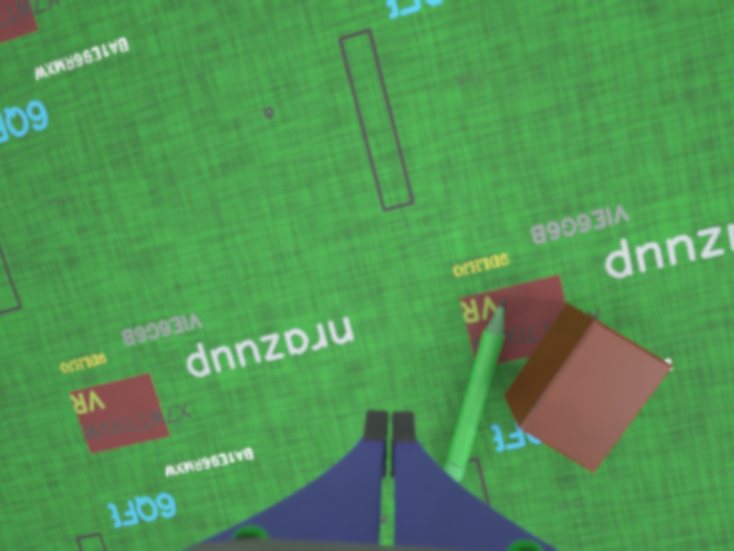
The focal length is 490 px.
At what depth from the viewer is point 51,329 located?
26.5cm

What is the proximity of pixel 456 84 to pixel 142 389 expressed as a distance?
225 mm

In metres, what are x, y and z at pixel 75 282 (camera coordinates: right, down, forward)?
(-0.155, 0.004, 0.260)

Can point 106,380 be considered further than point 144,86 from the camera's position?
Yes

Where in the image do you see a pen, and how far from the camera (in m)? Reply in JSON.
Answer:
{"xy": [476, 395], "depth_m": 0.236}

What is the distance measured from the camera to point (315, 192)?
24.0cm

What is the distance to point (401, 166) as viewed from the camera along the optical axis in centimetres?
23.5

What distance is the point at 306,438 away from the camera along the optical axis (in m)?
0.259

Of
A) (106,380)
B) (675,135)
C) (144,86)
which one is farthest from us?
(106,380)

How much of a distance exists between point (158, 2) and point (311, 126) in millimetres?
95

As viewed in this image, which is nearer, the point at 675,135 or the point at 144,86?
the point at 675,135

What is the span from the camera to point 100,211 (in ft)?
0.830

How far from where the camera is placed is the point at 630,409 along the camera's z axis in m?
0.200

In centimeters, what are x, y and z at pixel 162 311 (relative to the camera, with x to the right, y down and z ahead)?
(-10.8, 1.9, 25.7)

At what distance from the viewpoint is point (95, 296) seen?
260 mm

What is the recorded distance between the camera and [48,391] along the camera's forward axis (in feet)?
0.886

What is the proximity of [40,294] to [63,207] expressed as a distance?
49 mm

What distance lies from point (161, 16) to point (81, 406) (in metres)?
0.208

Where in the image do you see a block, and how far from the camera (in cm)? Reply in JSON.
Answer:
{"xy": [583, 387], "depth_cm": 20.1}
